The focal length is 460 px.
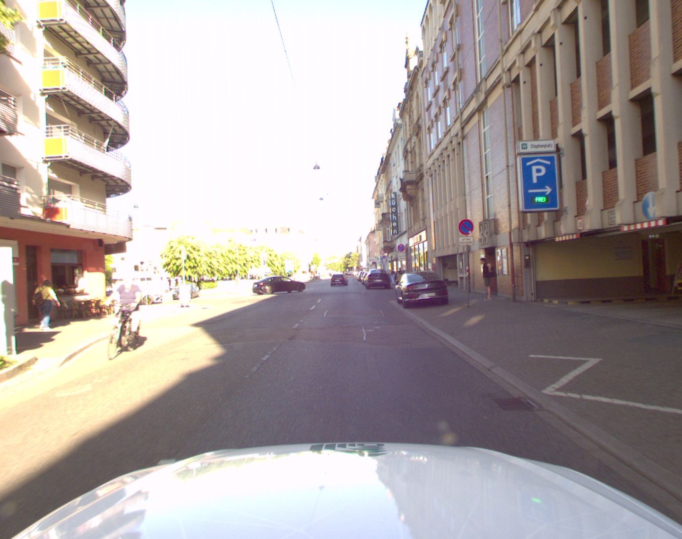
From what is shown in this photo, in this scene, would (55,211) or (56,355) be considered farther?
(55,211)

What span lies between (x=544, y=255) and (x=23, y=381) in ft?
52.5

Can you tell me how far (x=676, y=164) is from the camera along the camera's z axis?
888cm

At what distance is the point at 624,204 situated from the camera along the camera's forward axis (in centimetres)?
1020

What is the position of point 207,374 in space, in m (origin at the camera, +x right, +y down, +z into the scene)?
(-2.11, 1.64, 7.22)

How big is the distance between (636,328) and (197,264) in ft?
170

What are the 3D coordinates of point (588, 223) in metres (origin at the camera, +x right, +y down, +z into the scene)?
(6.24, -1.14, 11.55)

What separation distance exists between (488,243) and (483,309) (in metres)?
5.10

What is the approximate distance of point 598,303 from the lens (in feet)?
45.7

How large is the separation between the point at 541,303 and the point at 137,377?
504 inches

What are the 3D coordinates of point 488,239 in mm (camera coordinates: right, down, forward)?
(6369, -1256, 19720)

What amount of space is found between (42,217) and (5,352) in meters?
12.4

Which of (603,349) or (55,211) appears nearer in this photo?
(603,349)

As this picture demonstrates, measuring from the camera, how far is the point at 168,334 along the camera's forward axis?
45.2 ft

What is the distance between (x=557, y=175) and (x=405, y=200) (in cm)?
2893

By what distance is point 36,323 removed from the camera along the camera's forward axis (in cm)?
1535

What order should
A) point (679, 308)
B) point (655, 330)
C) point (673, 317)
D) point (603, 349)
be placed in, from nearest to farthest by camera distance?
point (603, 349), point (655, 330), point (673, 317), point (679, 308)

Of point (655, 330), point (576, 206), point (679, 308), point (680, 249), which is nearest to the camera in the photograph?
point (655, 330)

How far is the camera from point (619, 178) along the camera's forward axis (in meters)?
10.4

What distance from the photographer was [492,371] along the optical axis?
6.98 meters

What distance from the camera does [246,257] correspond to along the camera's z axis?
254 feet

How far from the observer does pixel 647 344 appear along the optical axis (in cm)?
766

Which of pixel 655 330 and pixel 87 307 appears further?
pixel 87 307
